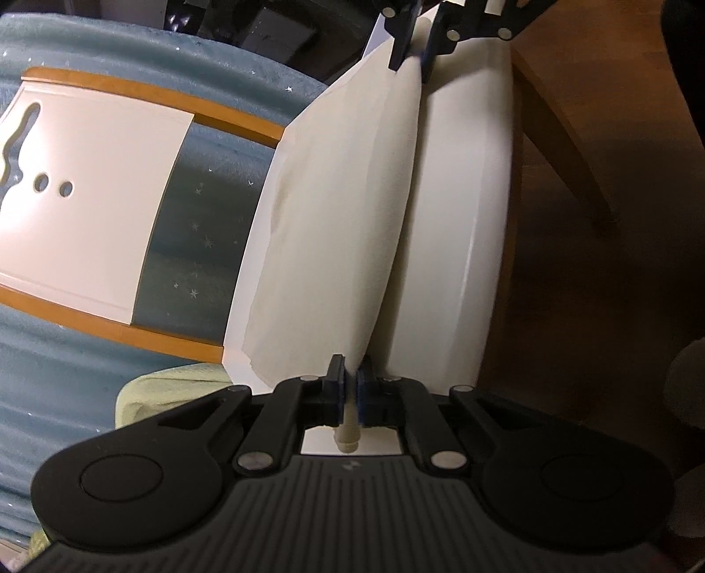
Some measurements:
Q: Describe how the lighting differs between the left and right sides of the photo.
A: The left side is fairly bright, while the right side is dim and shadowy.
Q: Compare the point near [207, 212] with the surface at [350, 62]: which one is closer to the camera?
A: The nearer one is the point near [207, 212].
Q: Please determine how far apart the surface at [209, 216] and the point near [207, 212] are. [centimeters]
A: Straight line: 1.2 centimeters.
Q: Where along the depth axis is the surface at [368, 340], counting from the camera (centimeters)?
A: Around 14.0 centimeters.
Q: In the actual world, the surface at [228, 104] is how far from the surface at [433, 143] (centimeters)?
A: Roughly 74.7 centimeters.
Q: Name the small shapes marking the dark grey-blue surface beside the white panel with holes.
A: Small white stars
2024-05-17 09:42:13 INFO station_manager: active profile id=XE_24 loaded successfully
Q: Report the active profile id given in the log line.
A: XE_24
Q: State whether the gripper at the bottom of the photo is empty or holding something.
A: It is holding a pinched edge of pale fabric.
